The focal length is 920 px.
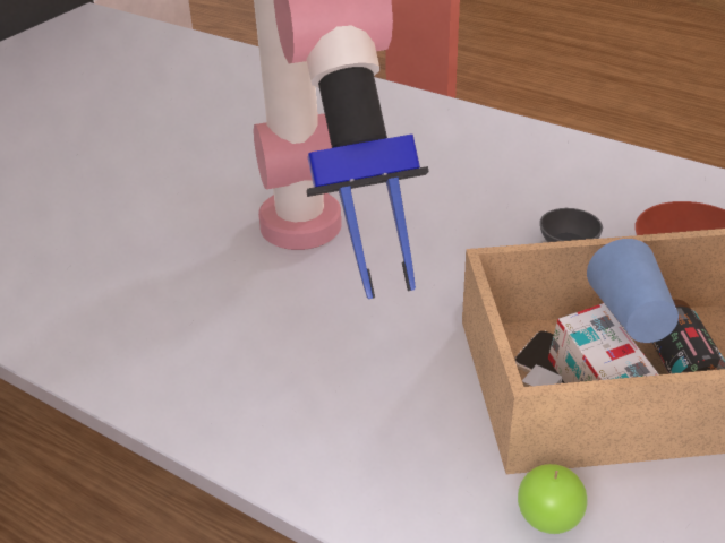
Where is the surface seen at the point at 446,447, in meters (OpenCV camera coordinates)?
(0.096, 0.200, 1.045)

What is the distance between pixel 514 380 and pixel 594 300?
0.959 feet

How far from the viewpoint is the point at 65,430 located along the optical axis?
2.126 metres

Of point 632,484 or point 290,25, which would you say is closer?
point 290,25

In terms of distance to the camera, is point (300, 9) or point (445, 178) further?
point (445, 178)

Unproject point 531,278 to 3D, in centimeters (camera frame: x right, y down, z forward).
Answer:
(21.5, 0.9, 116.8)

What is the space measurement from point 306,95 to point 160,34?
2.913 feet

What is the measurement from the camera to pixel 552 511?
0.911 meters

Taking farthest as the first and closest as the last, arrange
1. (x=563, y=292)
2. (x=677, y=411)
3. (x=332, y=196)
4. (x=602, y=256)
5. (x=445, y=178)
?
(x=445, y=178), (x=332, y=196), (x=563, y=292), (x=602, y=256), (x=677, y=411)

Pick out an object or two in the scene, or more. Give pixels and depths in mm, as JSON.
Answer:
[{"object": "bowl", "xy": [570, 225], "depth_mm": 1370}, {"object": "cup", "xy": [633, 289], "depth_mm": 1014}]

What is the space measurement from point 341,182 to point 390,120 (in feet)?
2.536

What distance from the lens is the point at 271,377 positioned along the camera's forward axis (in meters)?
1.143

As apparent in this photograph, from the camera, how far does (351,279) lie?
129.6 centimetres

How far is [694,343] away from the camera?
1.076m

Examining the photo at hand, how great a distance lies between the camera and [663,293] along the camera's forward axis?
1.006 meters

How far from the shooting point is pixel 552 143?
5.214 ft

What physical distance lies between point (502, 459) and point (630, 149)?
0.745 meters

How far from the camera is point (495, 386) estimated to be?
1.030 meters
